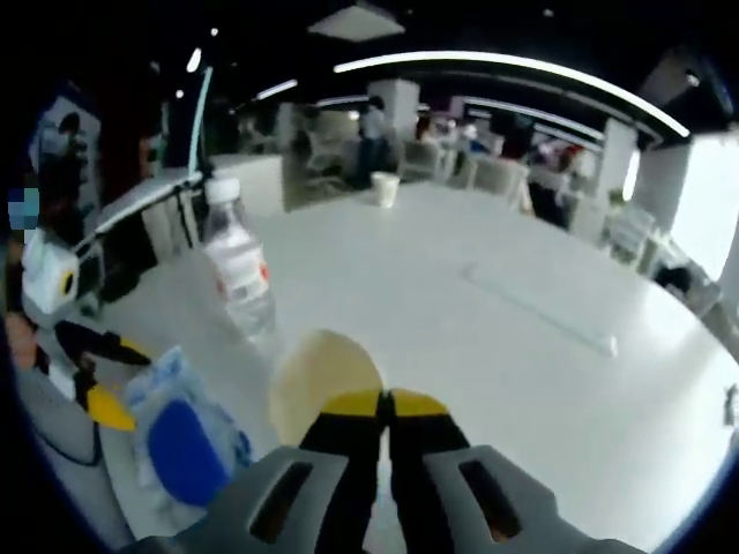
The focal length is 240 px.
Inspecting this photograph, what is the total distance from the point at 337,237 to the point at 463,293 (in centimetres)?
26.4

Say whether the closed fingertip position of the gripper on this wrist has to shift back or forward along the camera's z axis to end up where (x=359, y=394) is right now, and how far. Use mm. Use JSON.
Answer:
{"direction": "back", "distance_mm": 26}

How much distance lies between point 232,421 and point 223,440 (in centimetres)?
2.1

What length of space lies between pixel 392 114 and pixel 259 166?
2.55 metres

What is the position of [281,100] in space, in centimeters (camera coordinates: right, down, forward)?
(-173.3, -314.6, 313.1)

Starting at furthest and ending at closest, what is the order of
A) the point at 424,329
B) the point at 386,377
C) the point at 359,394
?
the point at 424,329 → the point at 386,377 → the point at 359,394

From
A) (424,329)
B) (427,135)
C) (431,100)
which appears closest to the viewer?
(424,329)

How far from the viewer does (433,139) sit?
2377 millimetres

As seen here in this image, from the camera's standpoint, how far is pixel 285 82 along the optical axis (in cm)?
299.2

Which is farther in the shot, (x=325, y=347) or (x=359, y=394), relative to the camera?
(x=325, y=347)

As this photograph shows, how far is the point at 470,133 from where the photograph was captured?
2884mm

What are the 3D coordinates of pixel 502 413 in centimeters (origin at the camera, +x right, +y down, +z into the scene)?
(11.8, 12.7, 19.4)

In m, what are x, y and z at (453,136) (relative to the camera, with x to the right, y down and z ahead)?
(0.941, -1.918, 2.726)

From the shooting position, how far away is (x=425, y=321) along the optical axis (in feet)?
0.98

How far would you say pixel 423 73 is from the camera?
328.3cm

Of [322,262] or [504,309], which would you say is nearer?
[504,309]

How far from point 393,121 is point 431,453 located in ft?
13.20

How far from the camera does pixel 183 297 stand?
291 mm

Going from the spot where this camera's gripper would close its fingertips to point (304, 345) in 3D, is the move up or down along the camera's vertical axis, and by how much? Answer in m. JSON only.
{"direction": "up", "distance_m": 0.019}

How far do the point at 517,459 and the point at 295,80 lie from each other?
4.97m

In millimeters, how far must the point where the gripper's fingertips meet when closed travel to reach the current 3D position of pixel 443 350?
147

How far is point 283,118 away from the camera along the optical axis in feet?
10.64

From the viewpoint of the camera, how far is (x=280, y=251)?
0.42m

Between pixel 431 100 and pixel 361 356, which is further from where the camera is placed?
pixel 431 100

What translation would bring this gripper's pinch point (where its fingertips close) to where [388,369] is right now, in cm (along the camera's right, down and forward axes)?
(-0.4, 3.2, 10.9)

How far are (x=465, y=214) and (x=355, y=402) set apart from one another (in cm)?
67.6

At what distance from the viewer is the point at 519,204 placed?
64.91 inches
